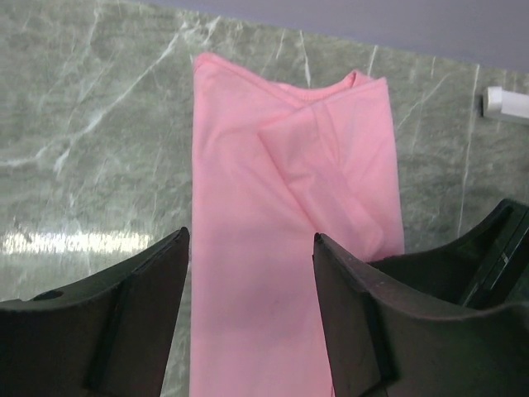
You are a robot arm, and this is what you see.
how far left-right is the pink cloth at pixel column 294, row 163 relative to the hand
3.3 cm to the right
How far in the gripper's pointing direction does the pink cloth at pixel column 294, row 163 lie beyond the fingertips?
13.7 cm
